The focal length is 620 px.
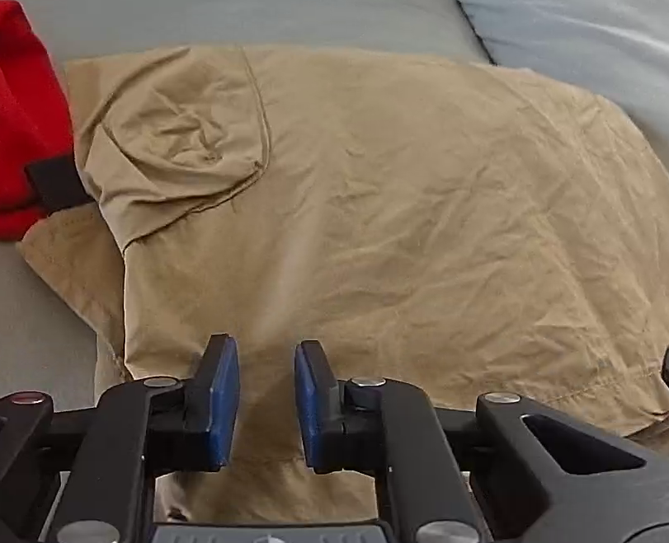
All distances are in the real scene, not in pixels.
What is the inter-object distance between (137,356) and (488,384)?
105 mm

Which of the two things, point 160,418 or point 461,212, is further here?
point 461,212

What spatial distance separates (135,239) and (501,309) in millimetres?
119

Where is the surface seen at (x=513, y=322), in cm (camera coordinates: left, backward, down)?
(-6.0, -19.9, 1.8)

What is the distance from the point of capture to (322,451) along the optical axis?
102mm

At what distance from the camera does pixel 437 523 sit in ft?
0.217

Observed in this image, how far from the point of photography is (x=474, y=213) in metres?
0.218

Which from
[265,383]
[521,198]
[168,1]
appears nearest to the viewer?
[265,383]

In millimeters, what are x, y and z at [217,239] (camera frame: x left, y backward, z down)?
(35, -183, -10)

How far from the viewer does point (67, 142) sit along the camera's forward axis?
0.241 meters

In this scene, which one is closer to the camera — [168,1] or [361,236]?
[361,236]

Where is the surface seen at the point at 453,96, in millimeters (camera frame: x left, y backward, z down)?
(-52, -252, -73)

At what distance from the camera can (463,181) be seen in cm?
22.4

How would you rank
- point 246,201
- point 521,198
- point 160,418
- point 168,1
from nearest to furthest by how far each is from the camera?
point 160,418 < point 246,201 < point 521,198 < point 168,1

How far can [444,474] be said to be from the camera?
7.7 cm

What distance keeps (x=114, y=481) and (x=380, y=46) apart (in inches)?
15.33

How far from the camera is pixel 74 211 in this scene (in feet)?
0.649

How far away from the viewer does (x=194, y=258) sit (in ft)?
0.580

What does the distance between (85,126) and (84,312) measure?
6.4 centimetres

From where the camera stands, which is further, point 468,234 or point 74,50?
point 74,50

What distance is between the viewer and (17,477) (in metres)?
0.072

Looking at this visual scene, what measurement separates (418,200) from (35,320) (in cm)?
13.7

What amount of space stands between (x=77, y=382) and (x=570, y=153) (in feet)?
0.715
